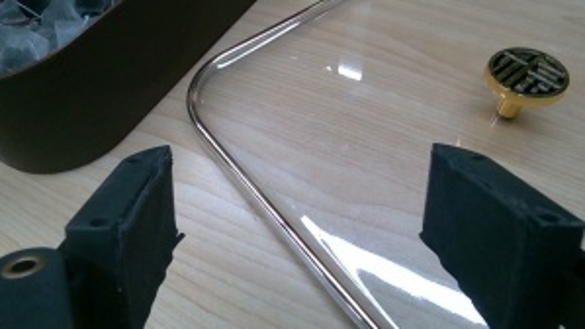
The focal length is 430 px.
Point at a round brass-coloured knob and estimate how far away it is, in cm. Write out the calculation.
Location: (527, 77)
Edge pixels: (491, 89), (562, 65)
Apparent span = √((562 - 491)² + (89 - 65)²) = 75 px
Real span ≈ 3.3 cm
Depth = focal length · real span / apparent span = 430 · 3.3 / 75 = 18.9 cm
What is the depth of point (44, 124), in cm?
18.3
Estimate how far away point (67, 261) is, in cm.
6.6
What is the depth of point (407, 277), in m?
0.164
